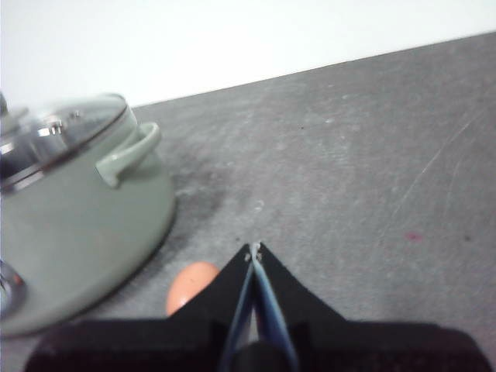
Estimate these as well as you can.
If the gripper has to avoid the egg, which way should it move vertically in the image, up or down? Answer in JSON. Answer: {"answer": "up"}
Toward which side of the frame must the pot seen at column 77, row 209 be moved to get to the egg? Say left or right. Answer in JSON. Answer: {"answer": "right"}
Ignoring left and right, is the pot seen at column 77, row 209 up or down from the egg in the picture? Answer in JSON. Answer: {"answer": "up"}
